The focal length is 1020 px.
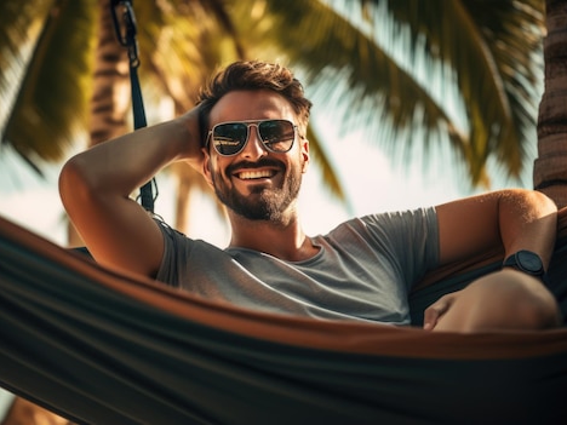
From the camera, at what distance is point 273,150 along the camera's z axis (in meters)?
2.51

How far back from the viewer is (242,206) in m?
2.51

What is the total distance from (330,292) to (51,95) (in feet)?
18.6

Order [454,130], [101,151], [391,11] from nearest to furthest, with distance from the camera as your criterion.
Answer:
[101,151] → [391,11] → [454,130]

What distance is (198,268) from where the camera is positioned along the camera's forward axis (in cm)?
235

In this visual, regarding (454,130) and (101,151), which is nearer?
(101,151)

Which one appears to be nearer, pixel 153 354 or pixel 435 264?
pixel 153 354

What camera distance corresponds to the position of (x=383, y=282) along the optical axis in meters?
2.45

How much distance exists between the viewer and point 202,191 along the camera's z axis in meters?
10.1

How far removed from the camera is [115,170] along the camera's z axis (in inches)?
91.1

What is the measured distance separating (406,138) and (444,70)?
3.28 feet

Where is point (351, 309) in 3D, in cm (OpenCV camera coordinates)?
(16, 22, 236)

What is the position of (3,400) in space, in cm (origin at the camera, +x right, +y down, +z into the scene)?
(-304, 203, 1102)

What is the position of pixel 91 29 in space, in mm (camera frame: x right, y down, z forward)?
(-1447, -1378, 7686)

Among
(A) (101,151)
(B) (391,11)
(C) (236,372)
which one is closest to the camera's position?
(C) (236,372)

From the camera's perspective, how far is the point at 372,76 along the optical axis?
24.0 feet

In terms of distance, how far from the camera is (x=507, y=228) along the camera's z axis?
243 cm

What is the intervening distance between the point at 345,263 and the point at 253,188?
0.95ft

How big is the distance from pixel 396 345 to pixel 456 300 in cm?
26

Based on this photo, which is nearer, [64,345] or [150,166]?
[64,345]

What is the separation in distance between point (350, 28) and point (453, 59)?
1.52 meters

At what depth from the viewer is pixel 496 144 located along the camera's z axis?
21.5ft

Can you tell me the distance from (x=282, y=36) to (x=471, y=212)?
5577 mm
